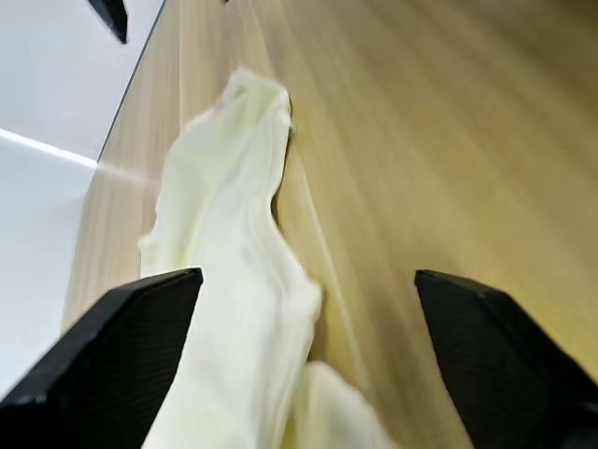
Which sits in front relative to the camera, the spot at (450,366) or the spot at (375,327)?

The spot at (450,366)

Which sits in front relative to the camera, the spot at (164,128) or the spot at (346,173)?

The spot at (346,173)

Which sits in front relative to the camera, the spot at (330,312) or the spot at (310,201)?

The spot at (330,312)

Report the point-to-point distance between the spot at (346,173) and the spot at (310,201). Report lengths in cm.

3 cm

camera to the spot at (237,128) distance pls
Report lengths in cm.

24 cm

